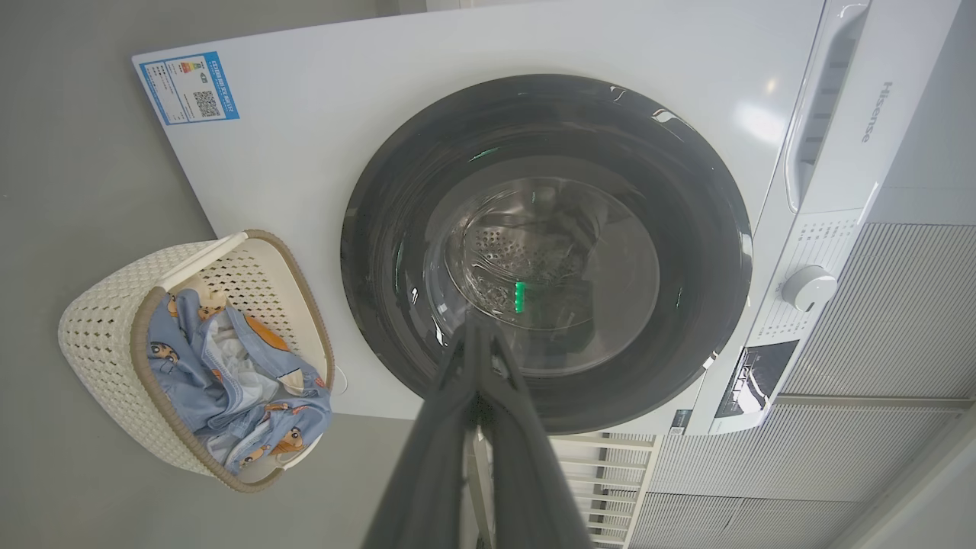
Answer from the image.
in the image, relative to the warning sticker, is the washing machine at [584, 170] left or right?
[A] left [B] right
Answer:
B
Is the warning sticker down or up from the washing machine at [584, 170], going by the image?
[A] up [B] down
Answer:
A
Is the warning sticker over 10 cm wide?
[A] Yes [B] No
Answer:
B
